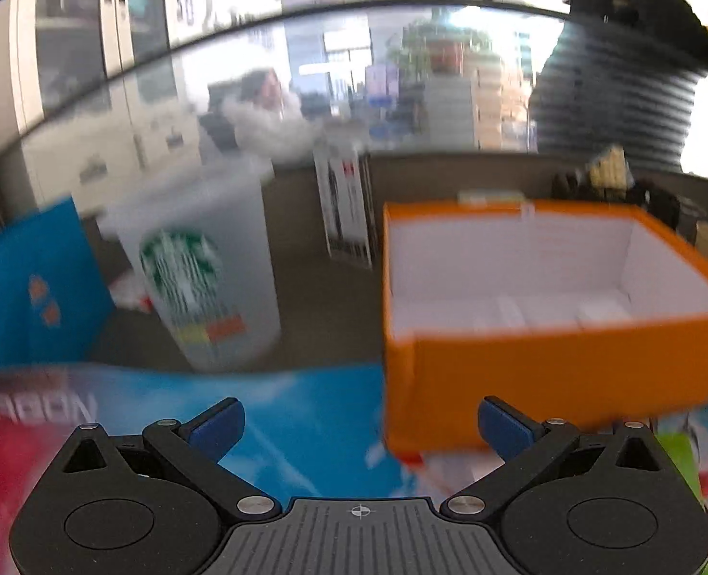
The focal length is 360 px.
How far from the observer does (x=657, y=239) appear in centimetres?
27.2

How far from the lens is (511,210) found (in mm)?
321

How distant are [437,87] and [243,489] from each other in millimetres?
477

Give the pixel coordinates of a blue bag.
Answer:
(30,289)

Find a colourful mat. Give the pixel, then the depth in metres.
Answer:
(289, 414), 0.266 metres

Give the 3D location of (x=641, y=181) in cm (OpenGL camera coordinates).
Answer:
(43.7, 17.3, -40.2)

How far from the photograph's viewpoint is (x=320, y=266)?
1.579ft

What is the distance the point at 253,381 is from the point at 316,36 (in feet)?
1.368

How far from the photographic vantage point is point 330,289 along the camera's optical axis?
0.428 meters

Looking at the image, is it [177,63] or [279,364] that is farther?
[177,63]

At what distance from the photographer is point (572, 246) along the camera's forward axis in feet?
1.089

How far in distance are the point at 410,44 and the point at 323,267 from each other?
1.058 feet

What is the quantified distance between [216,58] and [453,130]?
1.106 ft

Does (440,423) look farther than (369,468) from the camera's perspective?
No

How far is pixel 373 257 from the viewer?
457 mm

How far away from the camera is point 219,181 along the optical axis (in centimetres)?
23.7

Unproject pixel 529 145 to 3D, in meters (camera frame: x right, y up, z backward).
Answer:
(0.242, 0.203, -0.432)

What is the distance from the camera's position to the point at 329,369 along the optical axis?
1.007 feet

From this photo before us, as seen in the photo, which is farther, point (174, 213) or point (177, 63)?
point (177, 63)
